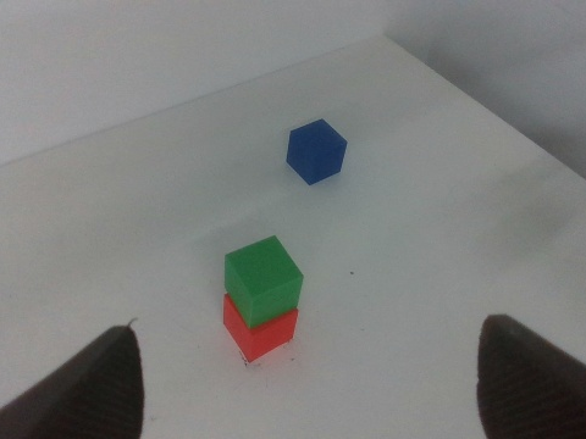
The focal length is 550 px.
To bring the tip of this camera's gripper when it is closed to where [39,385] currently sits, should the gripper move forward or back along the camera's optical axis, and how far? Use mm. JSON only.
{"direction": "back", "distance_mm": 28}

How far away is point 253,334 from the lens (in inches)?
18.74

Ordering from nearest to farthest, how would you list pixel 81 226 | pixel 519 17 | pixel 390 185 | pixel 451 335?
pixel 451 335 < pixel 81 226 < pixel 390 185 < pixel 519 17

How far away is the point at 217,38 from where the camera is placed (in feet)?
2.351

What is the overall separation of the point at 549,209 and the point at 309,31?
412 millimetres

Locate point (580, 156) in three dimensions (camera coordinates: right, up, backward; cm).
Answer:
(46.4, 10.2, -89.3)

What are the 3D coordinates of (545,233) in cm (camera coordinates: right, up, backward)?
(29.1, -1.6, -63.8)

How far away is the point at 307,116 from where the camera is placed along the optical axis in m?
0.740

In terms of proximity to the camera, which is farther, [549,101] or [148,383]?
[549,101]

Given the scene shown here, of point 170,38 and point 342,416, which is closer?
point 342,416

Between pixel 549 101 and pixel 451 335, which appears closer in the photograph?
pixel 451 335

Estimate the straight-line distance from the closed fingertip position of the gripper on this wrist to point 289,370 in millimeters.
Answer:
408

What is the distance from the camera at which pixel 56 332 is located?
1.715 feet

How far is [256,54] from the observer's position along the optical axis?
77.6 cm

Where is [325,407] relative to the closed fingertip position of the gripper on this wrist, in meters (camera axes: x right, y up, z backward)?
(0.024, -0.139, -0.372)

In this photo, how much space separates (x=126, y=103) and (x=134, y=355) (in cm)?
63.6

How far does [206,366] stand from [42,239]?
233 millimetres

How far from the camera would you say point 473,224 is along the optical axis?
63.8 centimetres

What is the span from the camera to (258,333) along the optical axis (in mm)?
476

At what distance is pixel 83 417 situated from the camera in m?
0.089

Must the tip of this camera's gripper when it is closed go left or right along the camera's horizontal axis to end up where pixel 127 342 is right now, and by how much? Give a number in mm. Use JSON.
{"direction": "left", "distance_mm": 37}

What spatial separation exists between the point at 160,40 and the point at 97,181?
18.5 centimetres

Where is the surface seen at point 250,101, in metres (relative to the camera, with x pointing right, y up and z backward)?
(-0.057, 0.160, -0.751)

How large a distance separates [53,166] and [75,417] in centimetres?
62.9

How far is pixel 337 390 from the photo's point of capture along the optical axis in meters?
0.502

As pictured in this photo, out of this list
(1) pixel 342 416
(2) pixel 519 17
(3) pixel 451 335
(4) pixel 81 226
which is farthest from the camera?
(2) pixel 519 17

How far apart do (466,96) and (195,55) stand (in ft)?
1.247
